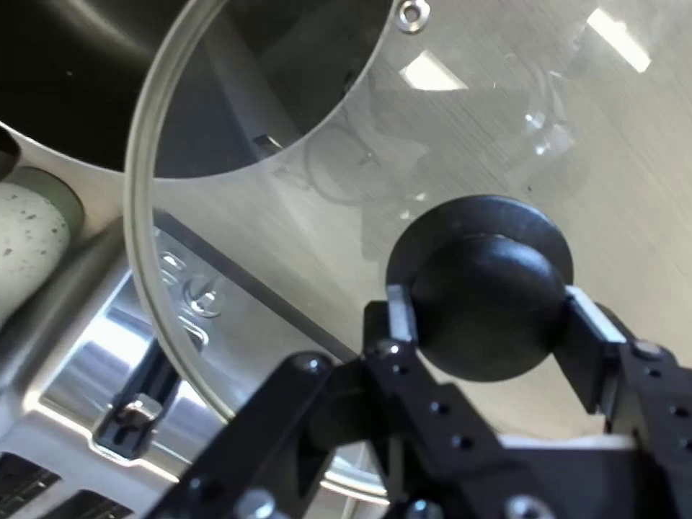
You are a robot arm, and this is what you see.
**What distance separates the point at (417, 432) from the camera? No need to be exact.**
9 cm.

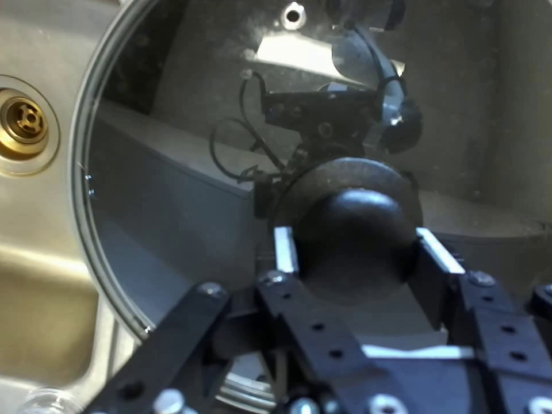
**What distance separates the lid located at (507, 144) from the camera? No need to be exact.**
20 cm.

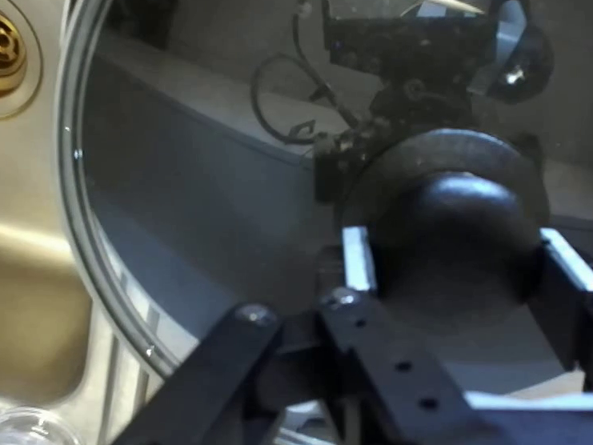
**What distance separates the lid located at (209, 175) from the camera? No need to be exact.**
21 cm.

